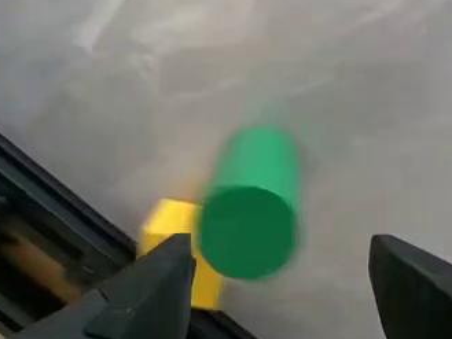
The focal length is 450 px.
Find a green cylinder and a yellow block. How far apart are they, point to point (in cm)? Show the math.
Green cylinder: at (246, 232), depth ≈ 12.6 cm
Yellow block: at (171, 220), depth ≈ 17.6 cm
Gap in the image plane ≈ 2.8 cm
Depth gap = 17.6 − 12.6 = 5.0 cm
Straight-line distance = √(gap in the image plane² + depth gap²) = √(2.8² + 5.0²) = 5.7 cm
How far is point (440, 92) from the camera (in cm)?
16.4
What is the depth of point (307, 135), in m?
0.176
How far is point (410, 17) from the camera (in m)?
0.156
